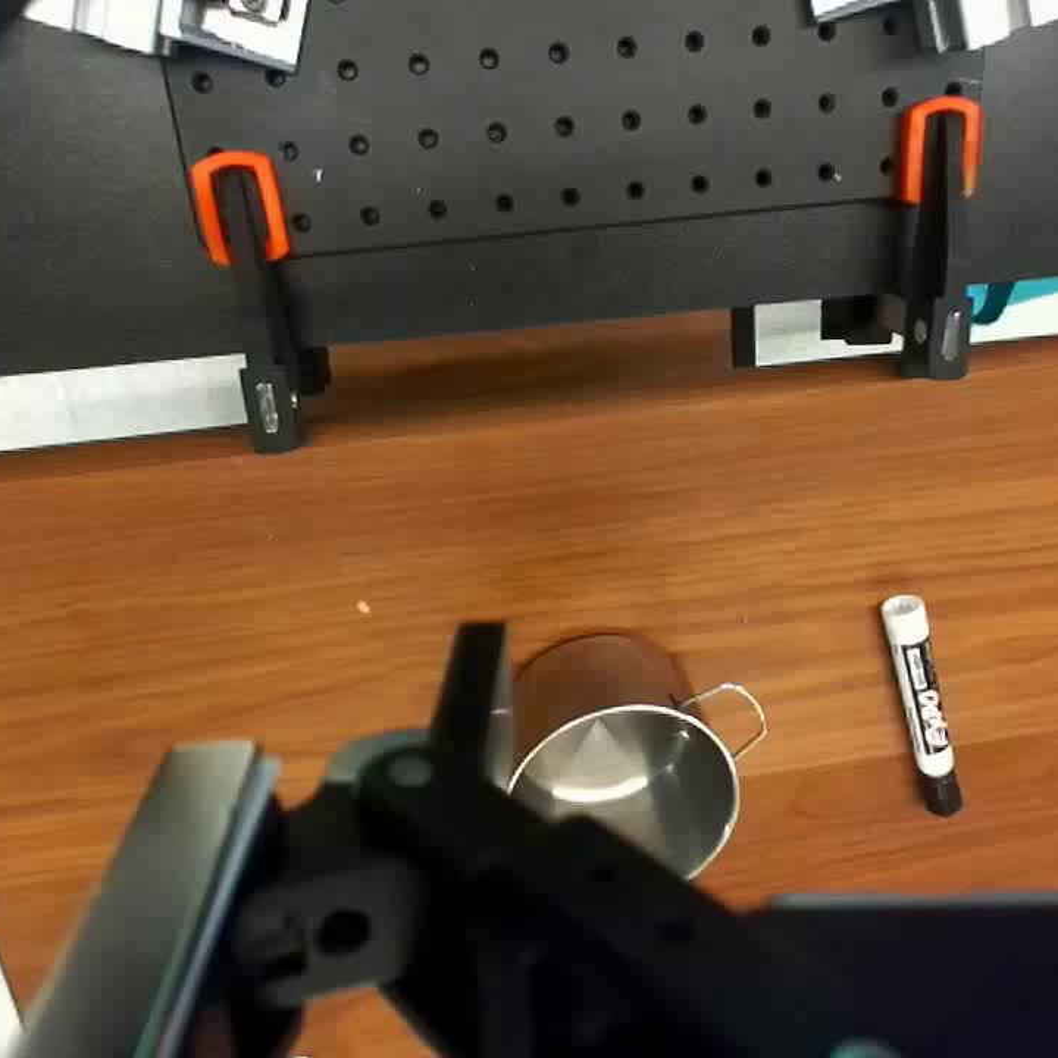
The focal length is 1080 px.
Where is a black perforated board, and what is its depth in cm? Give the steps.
Position in the image: (478, 119)
Edges: (181, 140), (980, 64)
Size in pixels = √((980 - 181)² + (140 - 64)²) = 803 px
Physical size ≈ 30.1 cm
Depth = focal length × physical size / size in pixels = 1080 × 30.1 / 803 = 40.5 cm
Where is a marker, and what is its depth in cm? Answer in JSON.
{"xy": [902, 612], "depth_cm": 49.1}
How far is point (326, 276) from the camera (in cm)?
41.2
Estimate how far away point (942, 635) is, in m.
0.510
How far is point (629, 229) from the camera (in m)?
0.423
